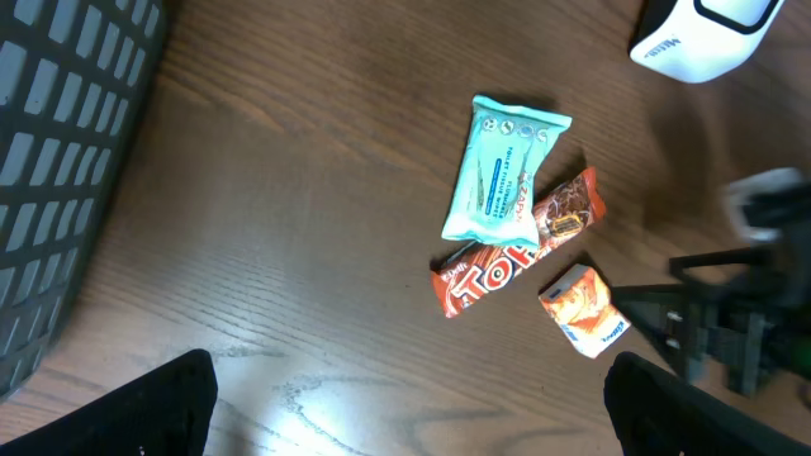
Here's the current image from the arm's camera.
I need to move sideways to line up with the teal packet located at (516, 132), and the move is 9.1 centimetres right.
The axial distance from the jaws to the orange packet located at (575, 299) is 23.8 centimetres.
The off-center distance of the orange packet located at (575, 299) from the gripper centerline is 15.3 centimetres right.
The forward distance from the fingertips along the gripper's pointing direction to the teal packet located at (516, 132) is 27.6 centimetres.
